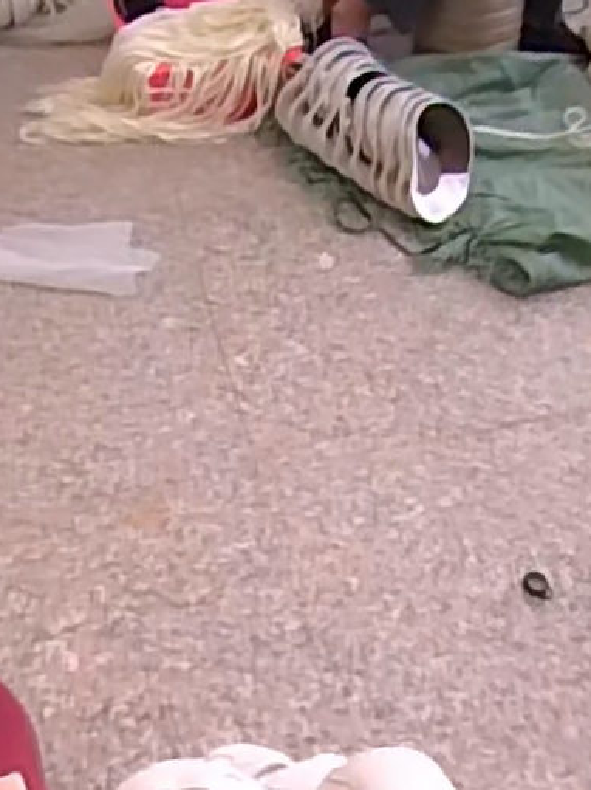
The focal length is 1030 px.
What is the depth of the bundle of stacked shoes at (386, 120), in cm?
165.9
